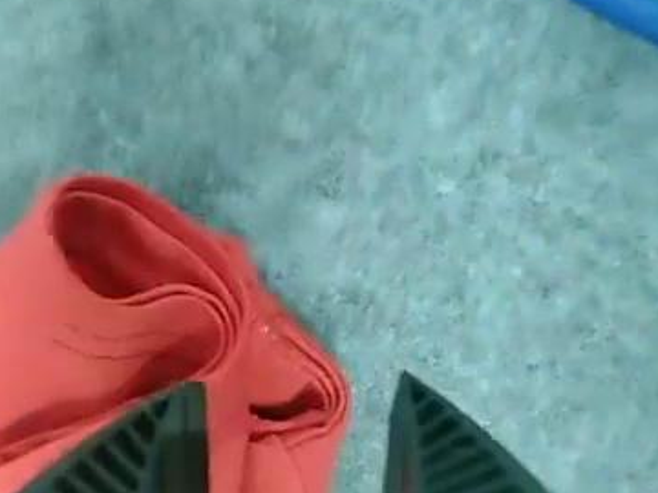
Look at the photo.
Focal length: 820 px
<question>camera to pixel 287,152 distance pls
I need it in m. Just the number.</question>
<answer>0.217</answer>
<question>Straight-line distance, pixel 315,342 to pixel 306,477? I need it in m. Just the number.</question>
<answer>0.036</answer>
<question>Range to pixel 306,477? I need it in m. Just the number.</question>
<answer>0.197</answer>
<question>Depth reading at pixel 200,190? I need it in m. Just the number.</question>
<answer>0.217</answer>
